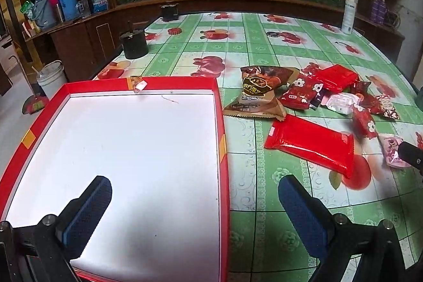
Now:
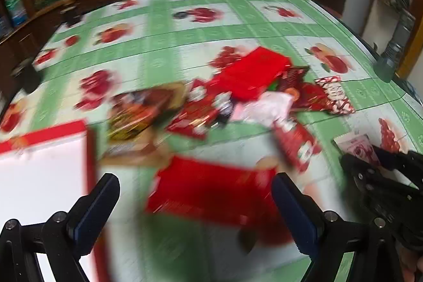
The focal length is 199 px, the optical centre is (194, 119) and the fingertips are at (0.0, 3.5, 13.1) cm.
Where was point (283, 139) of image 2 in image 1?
[358, 116]
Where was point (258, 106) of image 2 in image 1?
[339, 97]
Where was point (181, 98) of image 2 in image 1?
[292, 80]
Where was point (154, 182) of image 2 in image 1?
[271, 130]
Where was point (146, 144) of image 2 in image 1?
[271, 100]
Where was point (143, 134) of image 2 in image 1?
[267, 94]
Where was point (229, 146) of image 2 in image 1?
[320, 120]
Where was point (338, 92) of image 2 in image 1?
[388, 104]
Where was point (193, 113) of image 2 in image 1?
[298, 92]
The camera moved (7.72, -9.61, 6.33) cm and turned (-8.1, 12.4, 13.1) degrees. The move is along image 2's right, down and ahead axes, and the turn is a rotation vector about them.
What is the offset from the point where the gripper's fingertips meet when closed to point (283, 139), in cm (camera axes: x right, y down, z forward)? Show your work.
Same point in image 1: (358, 116)
Lens distortion: too large to triangulate
Depth ~ 16.3 cm
Right of the camera ~ 7.8 cm
Down from the camera ~ 1.8 cm
Offset = (right, down, depth) - fingertips = (7.8, 1.8, 16.3) - (0.0, 3.5, 13.1) = (7.8, -1.7, 3.2) cm
Between the fingers? no
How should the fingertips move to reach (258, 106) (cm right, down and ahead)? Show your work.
Same point in image 1: (339, 97)
Lens distortion: too large to triangulate
Depth ~ 20.2 cm
Right of the camera ~ 6.8 cm
Down from the camera ~ -1.4 cm
Offset = (right, down, depth) - fingertips = (6.8, -1.4, 20.2) - (0.0, 3.5, 13.1) = (6.8, -4.9, 7.1) cm
Between the fingers? no
